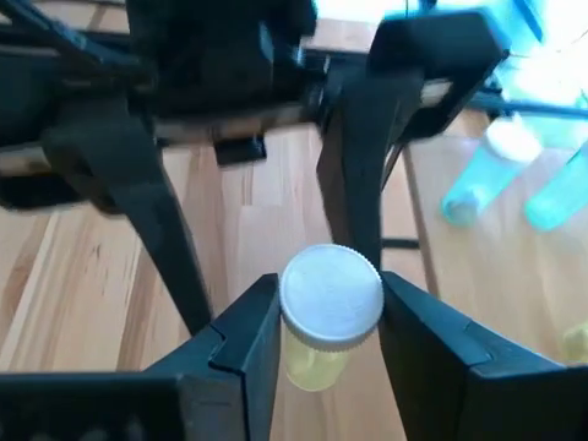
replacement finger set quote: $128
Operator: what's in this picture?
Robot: A black robot gripper is around a yellowish container with a white lid over a wooden surface, with blue-tinted containers off to the right.
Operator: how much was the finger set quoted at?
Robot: It was quoted at $128.
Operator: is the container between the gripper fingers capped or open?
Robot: It's capped.
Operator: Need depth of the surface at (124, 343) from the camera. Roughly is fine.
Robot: about 318 millimeters
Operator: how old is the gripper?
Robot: Can't tell from the photo.
